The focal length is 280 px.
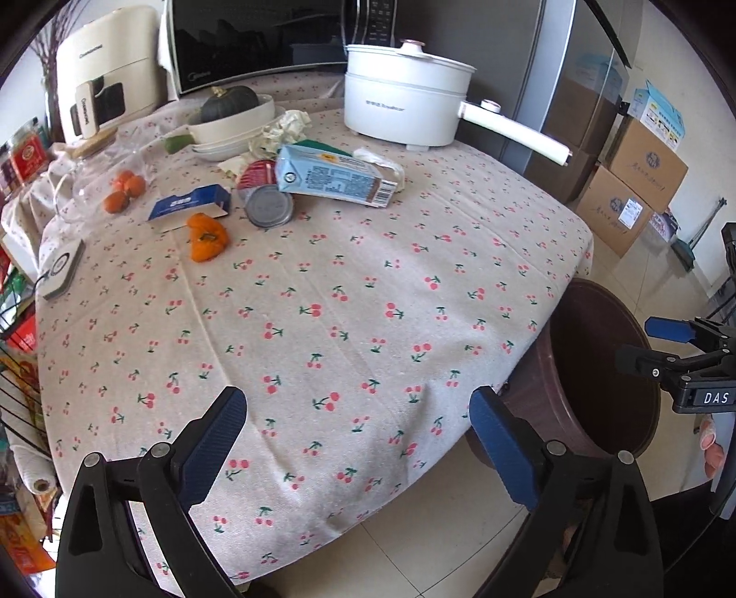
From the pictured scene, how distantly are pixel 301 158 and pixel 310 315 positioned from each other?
0.14m

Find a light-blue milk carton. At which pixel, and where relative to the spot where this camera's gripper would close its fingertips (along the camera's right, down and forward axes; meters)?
[331,177], offset (-0.026, -0.159, 0.114)

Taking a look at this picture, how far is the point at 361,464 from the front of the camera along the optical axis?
0.15 meters

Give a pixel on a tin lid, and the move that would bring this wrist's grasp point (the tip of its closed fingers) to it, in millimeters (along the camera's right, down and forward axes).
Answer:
[269, 208], offset (-91, -138, 134)

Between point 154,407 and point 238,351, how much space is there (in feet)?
0.27

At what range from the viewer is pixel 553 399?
0.22 meters

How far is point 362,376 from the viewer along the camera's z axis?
193 millimetres

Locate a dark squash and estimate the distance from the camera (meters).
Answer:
[228,110], 0.318 meters

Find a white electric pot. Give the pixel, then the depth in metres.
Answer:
(405, 97), 0.343 metres

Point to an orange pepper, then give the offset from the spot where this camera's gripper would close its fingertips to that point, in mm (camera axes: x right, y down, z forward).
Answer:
[207,237], offset (-144, -104, 103)

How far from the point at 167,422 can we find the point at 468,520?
49.1 cm

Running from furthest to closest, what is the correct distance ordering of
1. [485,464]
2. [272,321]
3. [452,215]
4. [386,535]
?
1. [485,464]
2. [386,535]
3. [452,215]
4. [272,321]

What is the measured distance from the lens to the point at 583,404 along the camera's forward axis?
14.98 inches

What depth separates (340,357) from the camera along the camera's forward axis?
20.1 cm

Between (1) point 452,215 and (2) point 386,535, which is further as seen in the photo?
(2) point 386,535

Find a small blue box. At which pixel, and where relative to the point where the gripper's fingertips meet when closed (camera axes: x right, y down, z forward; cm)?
(191,205), offset (-18.8, -15.2, 13.0)

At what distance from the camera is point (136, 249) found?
0.25 metres

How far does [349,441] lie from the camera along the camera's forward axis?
0.16 meters

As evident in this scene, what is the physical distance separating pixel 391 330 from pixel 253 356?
0.349 feet

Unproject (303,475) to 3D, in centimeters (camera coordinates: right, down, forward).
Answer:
(-3.3, 9.9, 14.5)

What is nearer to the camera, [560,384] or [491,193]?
[560,384]

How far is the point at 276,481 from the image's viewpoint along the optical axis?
14.3 cm

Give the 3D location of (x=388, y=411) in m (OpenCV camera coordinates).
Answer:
(0.018, 0.063, 0.168)
